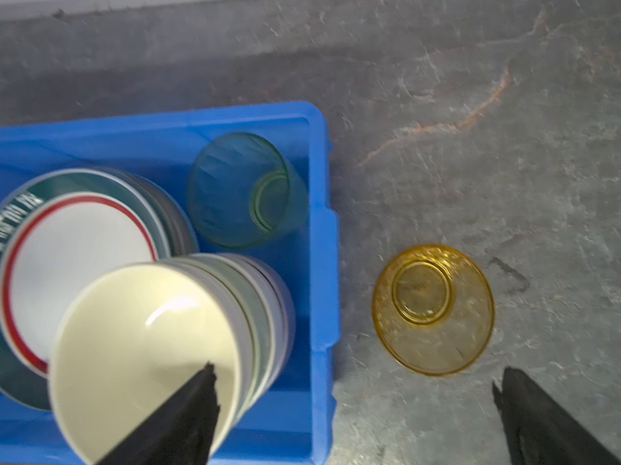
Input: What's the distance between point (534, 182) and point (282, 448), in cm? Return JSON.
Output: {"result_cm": 29.9}
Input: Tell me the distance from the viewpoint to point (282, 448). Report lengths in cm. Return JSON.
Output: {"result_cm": 24.1}
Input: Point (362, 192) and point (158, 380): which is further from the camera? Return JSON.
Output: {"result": "point (362, 192)"}
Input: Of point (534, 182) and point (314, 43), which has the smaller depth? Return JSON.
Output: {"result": "point (534, 182)"}
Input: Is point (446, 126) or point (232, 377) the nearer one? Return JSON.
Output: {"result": "point (232, 377)"}
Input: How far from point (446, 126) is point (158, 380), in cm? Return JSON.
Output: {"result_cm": 31.3}
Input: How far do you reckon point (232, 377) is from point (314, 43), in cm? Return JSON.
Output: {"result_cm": 31.2}
